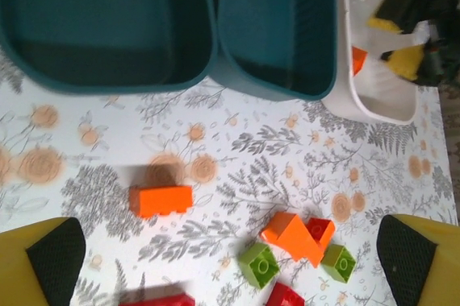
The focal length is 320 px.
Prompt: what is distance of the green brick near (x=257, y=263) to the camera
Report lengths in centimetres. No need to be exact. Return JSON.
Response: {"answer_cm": 32}

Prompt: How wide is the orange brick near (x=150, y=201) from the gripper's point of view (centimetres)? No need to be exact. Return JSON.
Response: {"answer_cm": 2}

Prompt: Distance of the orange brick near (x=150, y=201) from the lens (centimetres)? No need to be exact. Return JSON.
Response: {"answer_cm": 26}

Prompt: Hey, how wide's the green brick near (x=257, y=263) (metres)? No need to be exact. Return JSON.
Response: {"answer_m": 0.04}

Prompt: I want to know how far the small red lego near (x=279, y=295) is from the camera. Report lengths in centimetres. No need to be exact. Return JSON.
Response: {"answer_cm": 34}

